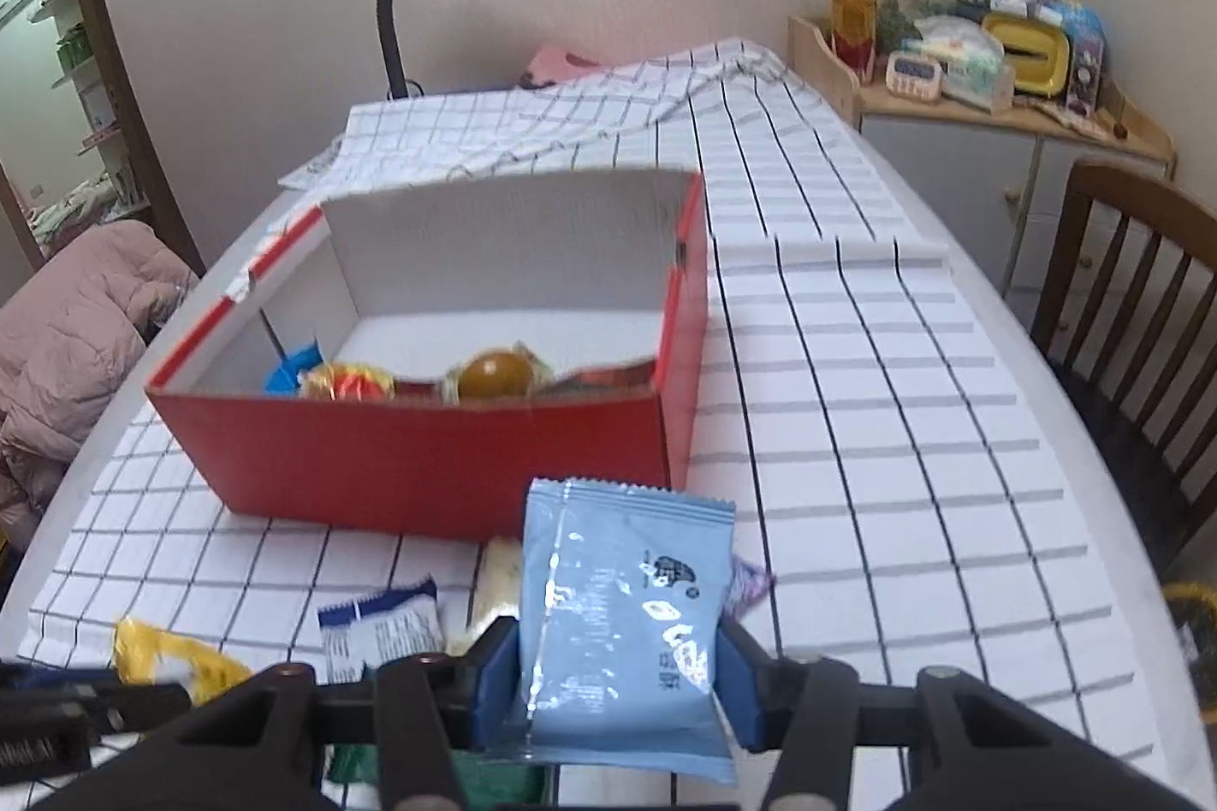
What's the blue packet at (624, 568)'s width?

about 4.1 centimeters

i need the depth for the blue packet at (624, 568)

about 13.8 centimeters

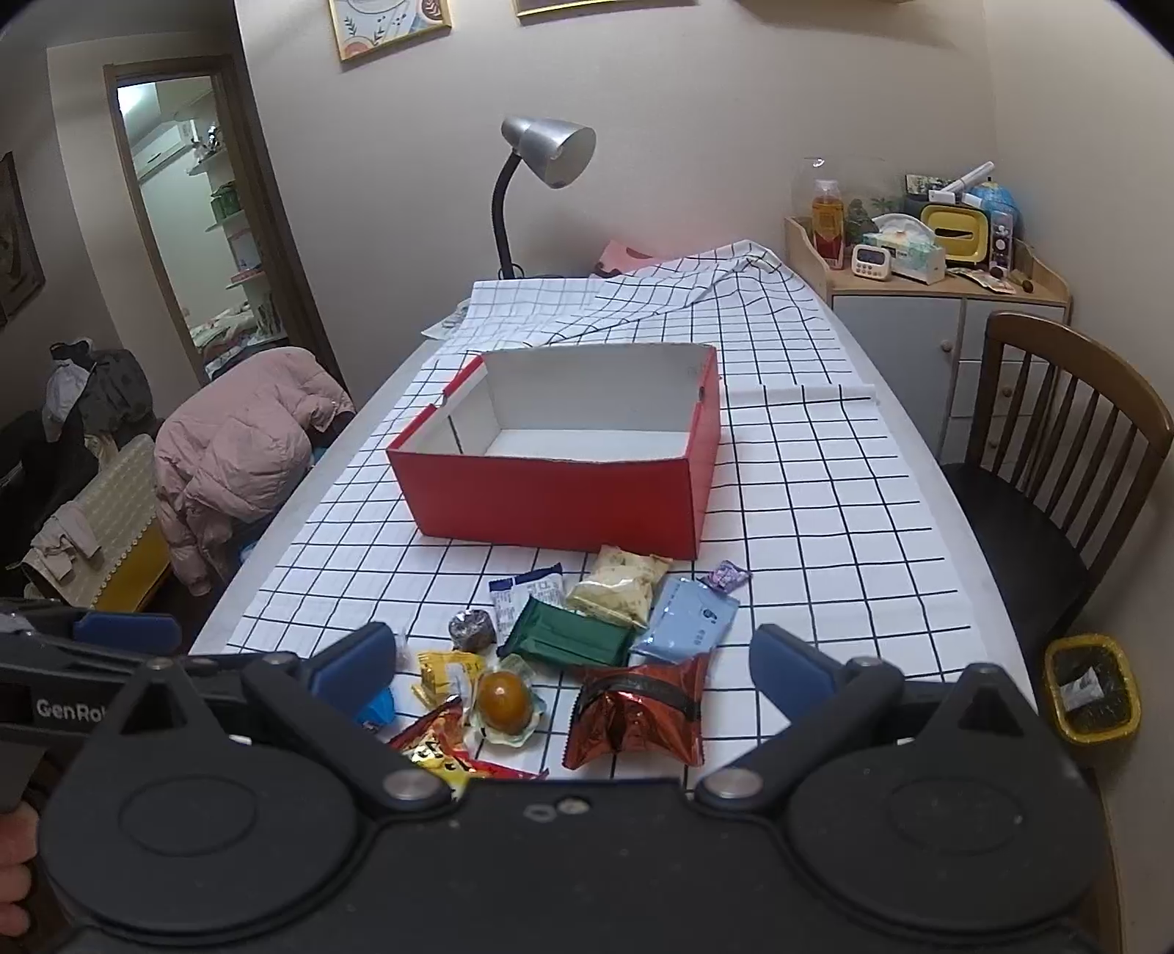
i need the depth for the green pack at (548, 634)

about 40.0 centimeters

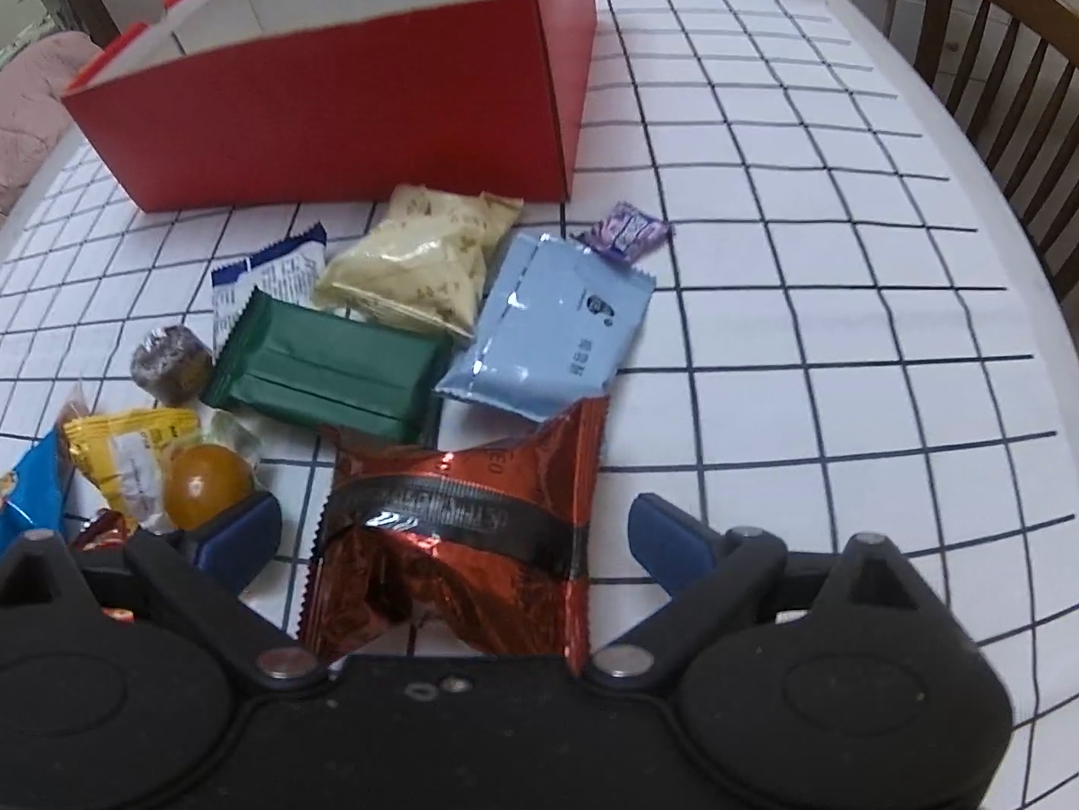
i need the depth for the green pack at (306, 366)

about 21.3 centimeters

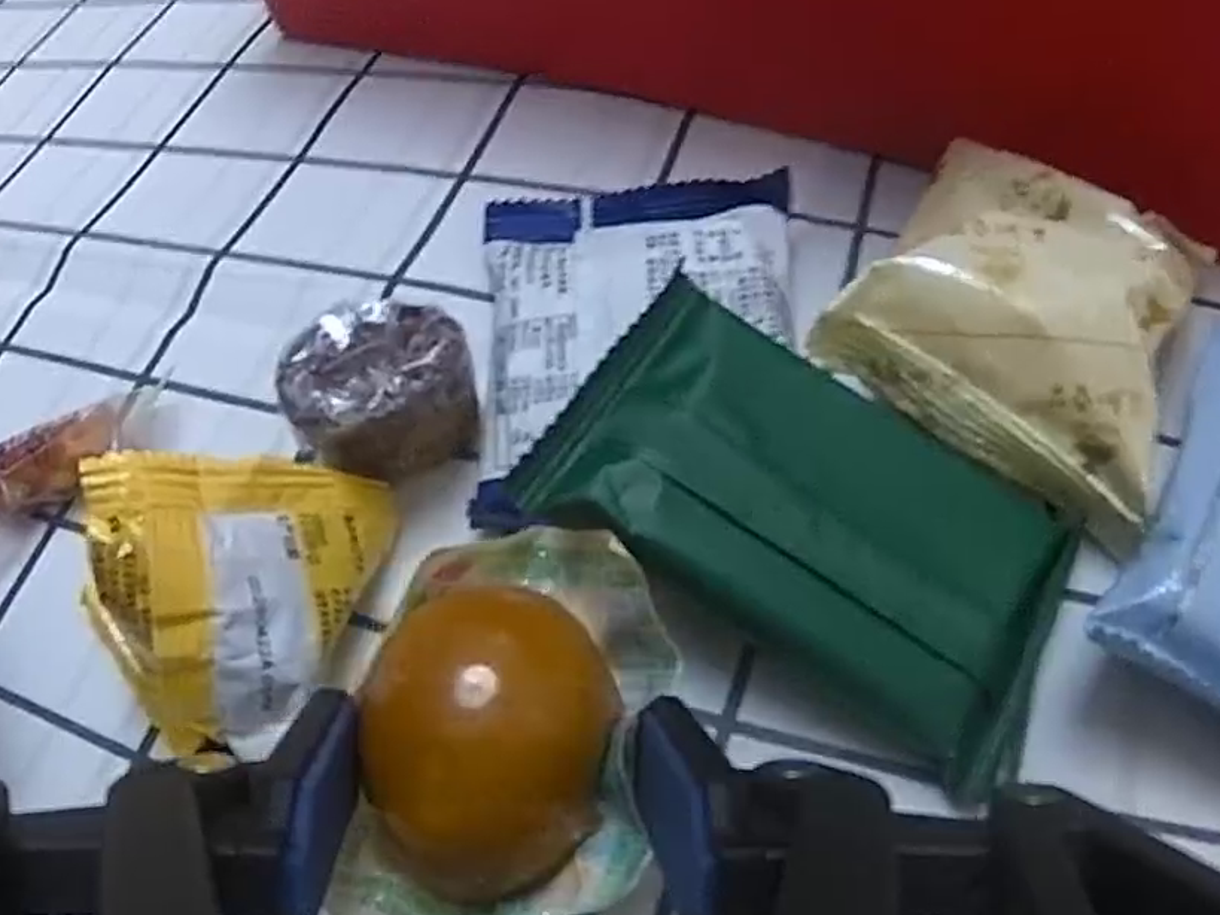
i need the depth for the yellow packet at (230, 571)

about 16.7 centimeters

